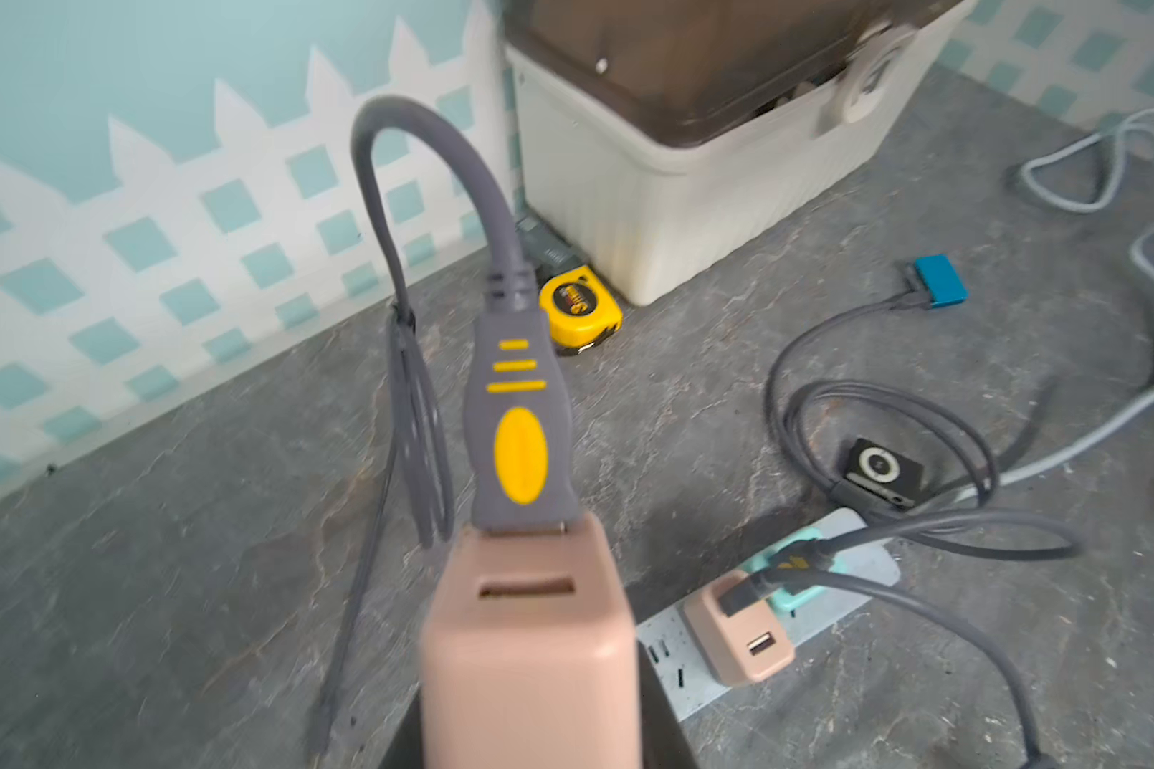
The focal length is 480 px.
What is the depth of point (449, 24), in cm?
31.6
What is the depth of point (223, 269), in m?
0.38
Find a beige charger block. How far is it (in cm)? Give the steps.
Position in the image: (542, 760)
Opposite edges: (421, 690), (638, 680)
Size in pixels = sqrt((638 - 421)**2 + (690 - 680)**2) = 217 px
Real size ~ 2.4 cm
Depth = focal length * real size / size in pixels = 480 * 2.4 / 217 = 5.3 cm
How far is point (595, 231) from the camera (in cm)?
36.5
